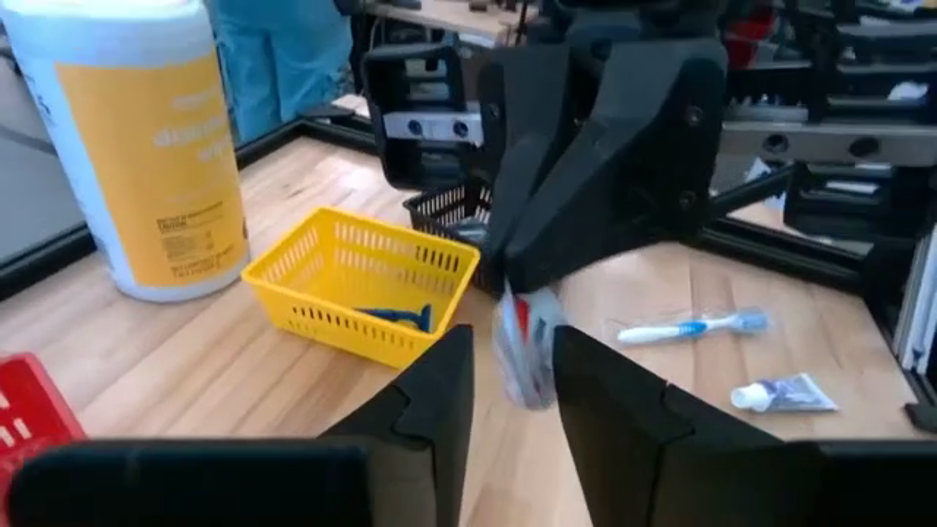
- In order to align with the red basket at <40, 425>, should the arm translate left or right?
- left
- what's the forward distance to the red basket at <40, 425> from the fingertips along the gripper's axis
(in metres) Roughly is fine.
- about 0.12 metres
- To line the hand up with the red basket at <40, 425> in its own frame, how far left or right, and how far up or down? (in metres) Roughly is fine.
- left by 0.25 metres / down by 0.12 metres
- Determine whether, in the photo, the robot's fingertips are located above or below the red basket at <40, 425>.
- above
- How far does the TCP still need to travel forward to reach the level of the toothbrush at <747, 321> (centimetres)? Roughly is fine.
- about 30 centimetres
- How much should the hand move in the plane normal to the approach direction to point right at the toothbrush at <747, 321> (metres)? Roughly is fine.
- right by 0.25 metres / down by 0.14 metres
